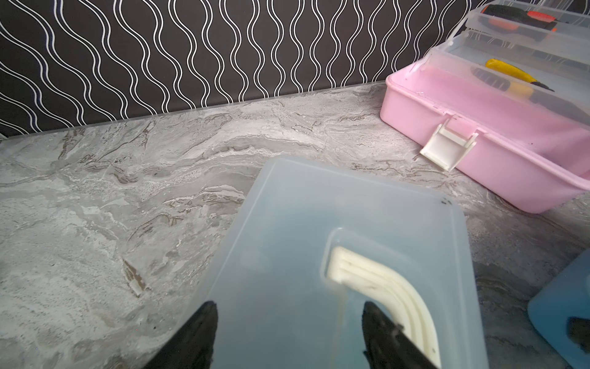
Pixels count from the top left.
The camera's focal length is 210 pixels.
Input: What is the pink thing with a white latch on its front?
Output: A plastic toolbox
Input: What do the fingertips have to move, sideways, up/down and forward/back, to reach the pink box at (481, 132)?
Output: 248 millimetres to the right, then 12 millimetres up, then 199 millimetres forward
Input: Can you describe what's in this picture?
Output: A gripper's dark fingers are over a translucent plastic lid with a cream handle, on a marbled grey surface with an open pink toolbox and part of a blue object to the right, and a dark wall with wavy white lines behind.
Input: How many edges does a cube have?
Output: Twelve
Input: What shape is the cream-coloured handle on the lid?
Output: It is a curved strip, bending like an arc.
